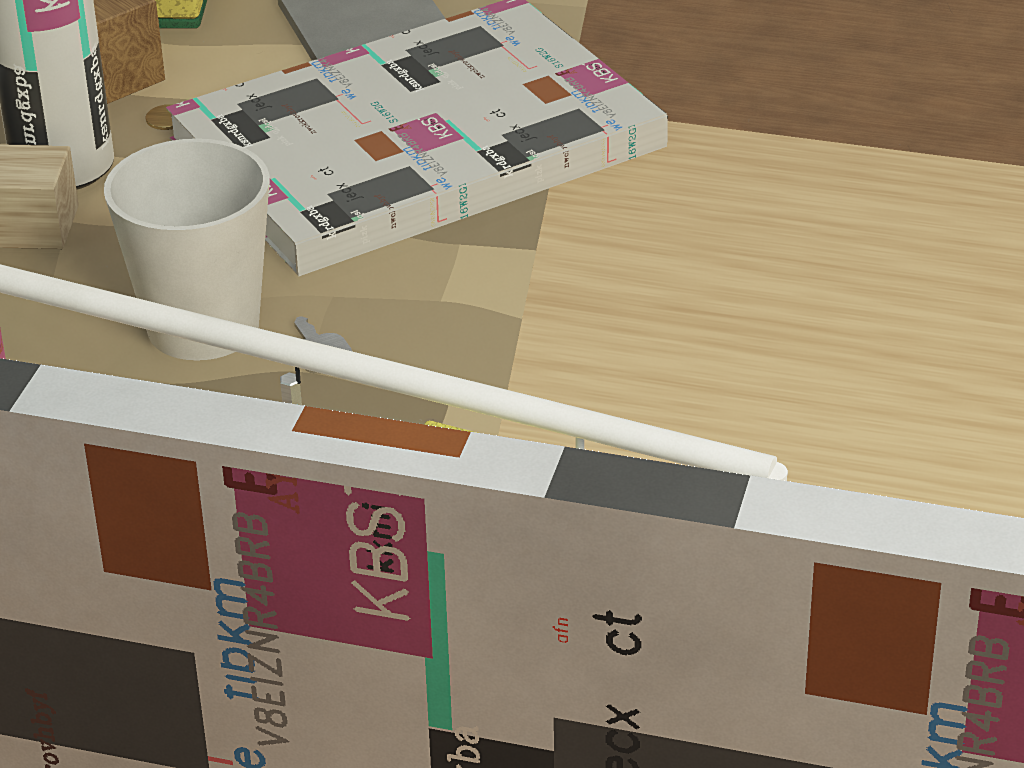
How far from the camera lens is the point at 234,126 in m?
1.33

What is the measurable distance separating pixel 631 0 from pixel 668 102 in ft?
0.69

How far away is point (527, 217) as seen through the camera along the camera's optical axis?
1295mm

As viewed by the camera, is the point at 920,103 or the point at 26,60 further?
the point at 920,103

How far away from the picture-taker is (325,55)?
1.41m

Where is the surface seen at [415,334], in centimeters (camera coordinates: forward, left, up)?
(122.0, 4.5, 2.3)

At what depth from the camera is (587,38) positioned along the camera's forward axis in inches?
106.66

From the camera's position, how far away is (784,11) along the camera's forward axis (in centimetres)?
274.5

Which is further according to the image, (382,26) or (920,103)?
(920,103)

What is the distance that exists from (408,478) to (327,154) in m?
0.69

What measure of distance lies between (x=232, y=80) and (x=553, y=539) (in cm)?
81.6

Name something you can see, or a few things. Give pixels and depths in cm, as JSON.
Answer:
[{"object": "cup", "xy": [193, 254], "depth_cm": 116.0}]

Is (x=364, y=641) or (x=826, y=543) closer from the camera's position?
(x=826, y=543)

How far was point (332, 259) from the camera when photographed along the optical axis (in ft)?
4.15

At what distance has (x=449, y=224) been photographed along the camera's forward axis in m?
1.29

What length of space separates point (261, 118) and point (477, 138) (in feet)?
0.37

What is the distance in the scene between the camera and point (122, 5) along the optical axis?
1.37 metres

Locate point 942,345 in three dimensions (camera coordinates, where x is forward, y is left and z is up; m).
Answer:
(1.206, -0.200, 0.018)
